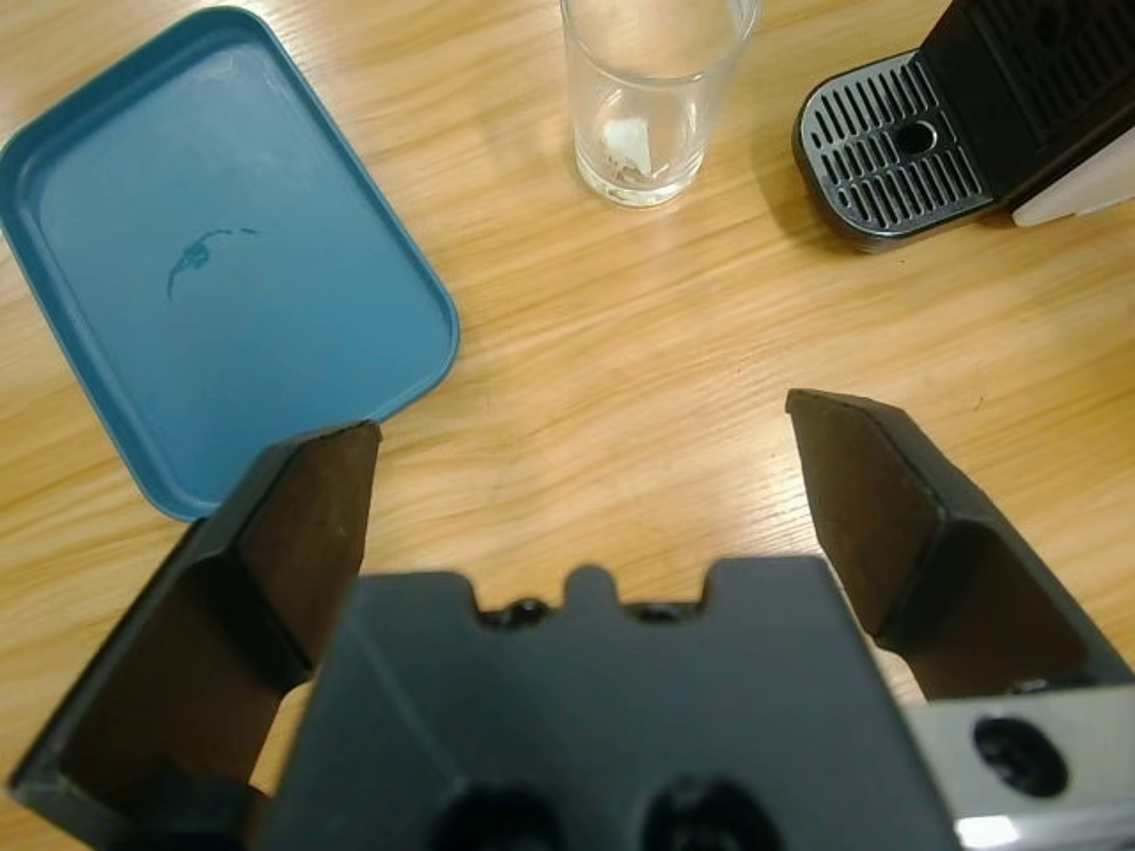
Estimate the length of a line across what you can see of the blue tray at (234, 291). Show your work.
Physical size ≈ 17.2 cm
Opposite edges: (70, 361), (362, 167)
Size in pixels = sqrt((362 - 70)^2 + (361 - 167)^2) = 351 px
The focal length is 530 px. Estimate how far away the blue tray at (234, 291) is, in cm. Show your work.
Depth = focal length * physical size / size in pixels = 530 * 17.2 / 351 = 26.0 cm
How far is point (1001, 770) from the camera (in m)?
0.046
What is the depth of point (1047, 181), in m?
0.224
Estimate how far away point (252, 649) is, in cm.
7.9
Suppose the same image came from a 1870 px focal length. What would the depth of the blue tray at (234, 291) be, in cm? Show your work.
Depth = focal length * physical size / size in pixels = 1870 * 17.2 / 351 = 91.6 cm
